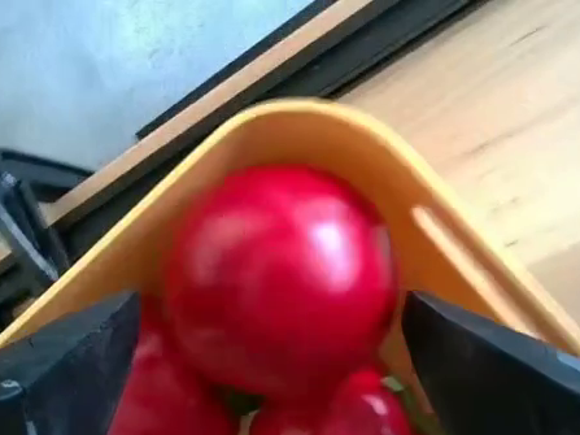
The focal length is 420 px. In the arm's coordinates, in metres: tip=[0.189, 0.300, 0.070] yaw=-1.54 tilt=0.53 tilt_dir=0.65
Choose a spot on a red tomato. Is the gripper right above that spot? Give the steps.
Red tomato: at (278, 281)
Going straight down, the gripper lands at: (266, 311)
Gap right in the image ~ 0.004 m
Gap up in the image ~ 0.008 m
Image right, in the arm's axes = (cos(yaw), sin(yaw)) = (cos(-1.54), sin(-1.54)) = (0.031, -1.000)
Image up, in the arm's axes = (-sin(yaw), cos(yaw)) = (1.000, 0.031)
Move = gap right * image right + gap up * image up = 0.004 * (0.031, -1.000) + 0.008 * (1.000, 0.031) = (0.008, -0.004) m
New position = tip + move = (0.189, 0.300) + (0.008, -0.004) = (0.197, 0.296) m
Distance to move = sqrt(0.008**2 + (-0.004)**2) = 0.009 m
Lined up (within 0.02 m)? 0.009 < 0.02, so yes
